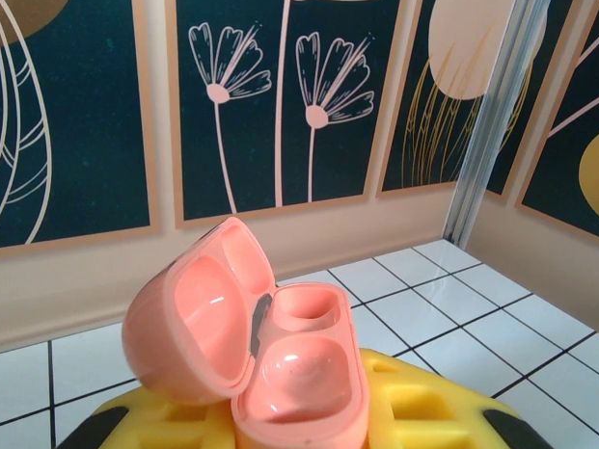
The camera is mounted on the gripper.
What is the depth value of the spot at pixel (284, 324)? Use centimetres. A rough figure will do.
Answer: It's 9 centimetres away.
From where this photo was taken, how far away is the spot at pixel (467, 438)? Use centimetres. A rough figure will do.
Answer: Close to 6 centimetres.
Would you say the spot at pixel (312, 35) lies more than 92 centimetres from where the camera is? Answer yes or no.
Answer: No.
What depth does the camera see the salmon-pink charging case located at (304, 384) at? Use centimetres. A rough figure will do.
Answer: Somewhere near 7 centimetres.
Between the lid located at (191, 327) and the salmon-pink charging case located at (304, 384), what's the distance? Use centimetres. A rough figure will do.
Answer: 2 centimetres or so.
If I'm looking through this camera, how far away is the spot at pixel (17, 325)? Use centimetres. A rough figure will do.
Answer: Roughly 46 centimetres from the viewpoint.
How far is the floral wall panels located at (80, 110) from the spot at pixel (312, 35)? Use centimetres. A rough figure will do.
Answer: It comes to 29 centimetres.
